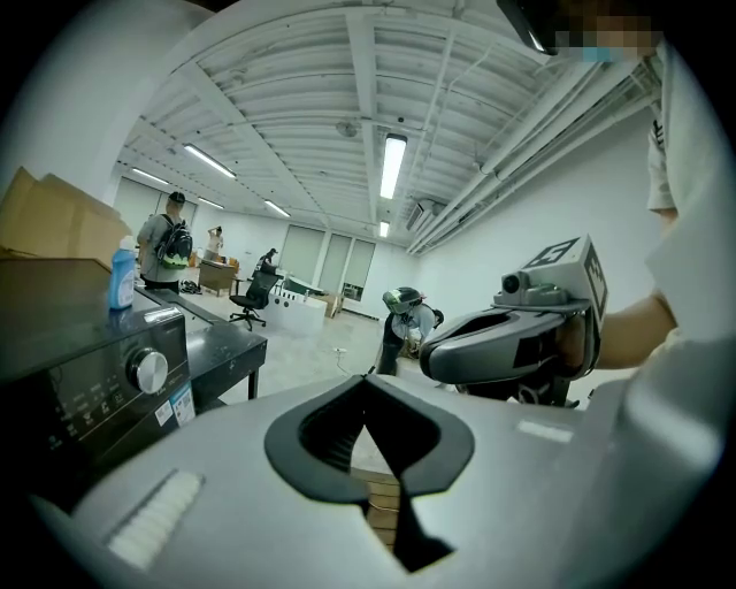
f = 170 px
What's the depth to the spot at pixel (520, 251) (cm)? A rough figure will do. 131cm
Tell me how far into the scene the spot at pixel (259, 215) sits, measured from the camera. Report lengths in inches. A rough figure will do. 185in
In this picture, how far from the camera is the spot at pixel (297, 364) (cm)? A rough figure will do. 210cm
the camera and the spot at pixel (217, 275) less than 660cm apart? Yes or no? yes
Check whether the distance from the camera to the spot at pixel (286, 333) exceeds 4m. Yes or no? no
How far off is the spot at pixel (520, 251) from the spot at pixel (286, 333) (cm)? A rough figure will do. 347cm
